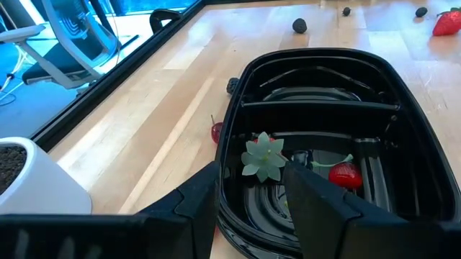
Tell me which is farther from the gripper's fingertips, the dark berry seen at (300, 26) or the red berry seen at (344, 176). The dark berry
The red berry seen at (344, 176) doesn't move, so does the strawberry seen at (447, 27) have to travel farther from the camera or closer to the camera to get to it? Closer
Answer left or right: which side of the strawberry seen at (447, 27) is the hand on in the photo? Left
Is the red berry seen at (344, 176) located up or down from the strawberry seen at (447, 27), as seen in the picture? Down
